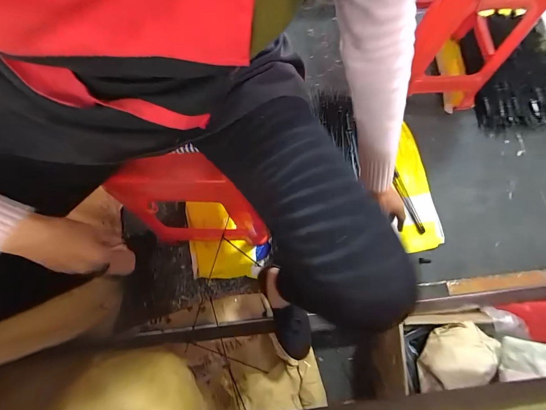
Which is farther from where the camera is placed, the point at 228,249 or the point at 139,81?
the point at 228,249

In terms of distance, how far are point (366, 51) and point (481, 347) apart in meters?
0.656

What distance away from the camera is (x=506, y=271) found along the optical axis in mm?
924

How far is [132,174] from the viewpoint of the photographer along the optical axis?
48.4 cm

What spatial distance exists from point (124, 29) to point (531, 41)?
4.797ft

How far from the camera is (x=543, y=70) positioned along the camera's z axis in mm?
1009

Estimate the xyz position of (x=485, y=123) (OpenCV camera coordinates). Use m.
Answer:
(0.808, -0.308, 1.015)

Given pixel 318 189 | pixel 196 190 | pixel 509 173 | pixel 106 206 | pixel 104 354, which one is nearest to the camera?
pixel 318 189

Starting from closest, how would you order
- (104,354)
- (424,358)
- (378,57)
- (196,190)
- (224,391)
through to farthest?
(378,57) < (196,190) < (424,358) < (104,354) < (224,391)

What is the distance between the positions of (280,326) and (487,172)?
0.964 metres

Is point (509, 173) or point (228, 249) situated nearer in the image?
point (228, 249)

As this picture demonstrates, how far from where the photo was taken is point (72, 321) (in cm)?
67.3

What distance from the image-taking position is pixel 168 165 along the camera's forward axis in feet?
1.613

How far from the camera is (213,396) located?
2.568ft

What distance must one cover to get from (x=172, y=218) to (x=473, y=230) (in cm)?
108.4

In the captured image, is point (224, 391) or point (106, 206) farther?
point (106, 206)

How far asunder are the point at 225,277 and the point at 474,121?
3.596 ft

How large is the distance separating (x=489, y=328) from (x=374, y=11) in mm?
769

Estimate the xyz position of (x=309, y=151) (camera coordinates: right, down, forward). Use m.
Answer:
(0.040, -0.060, 0.298)

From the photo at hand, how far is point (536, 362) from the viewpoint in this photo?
41.9 cm

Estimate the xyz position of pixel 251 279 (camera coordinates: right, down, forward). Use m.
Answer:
(-0.074, 0.251, 0.901)

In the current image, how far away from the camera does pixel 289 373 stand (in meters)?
0.781

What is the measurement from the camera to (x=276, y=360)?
2.605 ft
